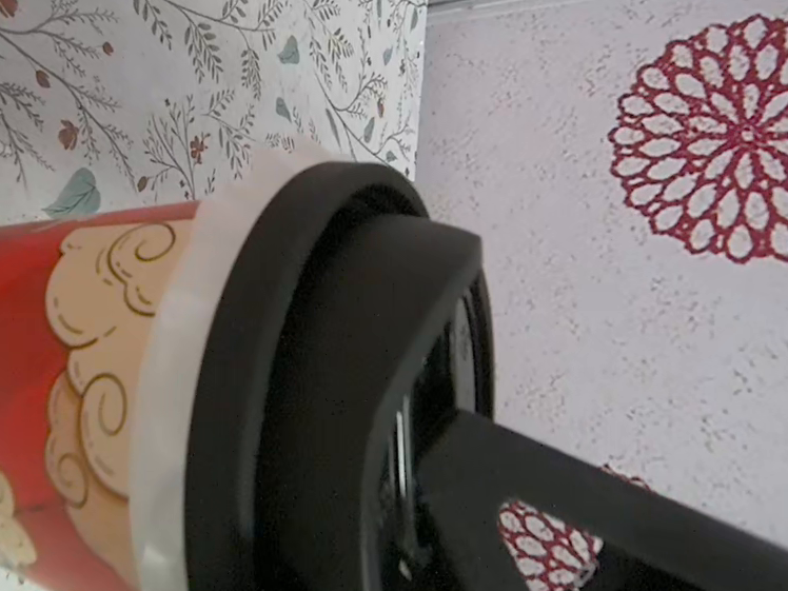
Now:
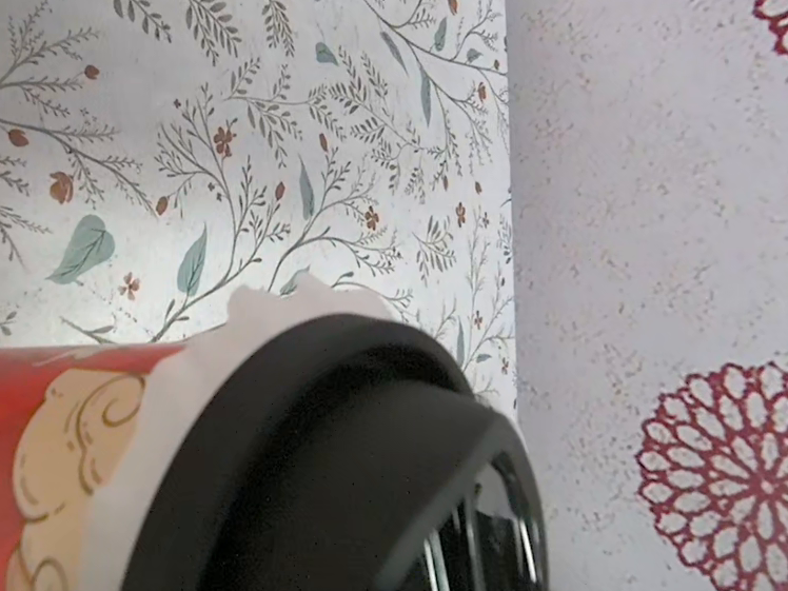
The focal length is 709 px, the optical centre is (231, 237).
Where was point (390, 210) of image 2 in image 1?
hidden
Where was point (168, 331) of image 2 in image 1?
hidden
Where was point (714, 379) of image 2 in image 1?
hidden
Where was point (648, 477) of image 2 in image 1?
hidden
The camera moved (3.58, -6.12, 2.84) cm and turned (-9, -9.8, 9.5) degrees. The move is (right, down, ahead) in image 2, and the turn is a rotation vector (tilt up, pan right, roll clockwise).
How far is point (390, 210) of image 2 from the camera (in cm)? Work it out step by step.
Same point in image 1: hidden, so can't triangulate
Estimated depth ≈ 41.4 cm
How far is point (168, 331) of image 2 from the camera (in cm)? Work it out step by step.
Same point in image 1: hidden, so can't triangulate
Estimated depth ≈ 29.0 cm
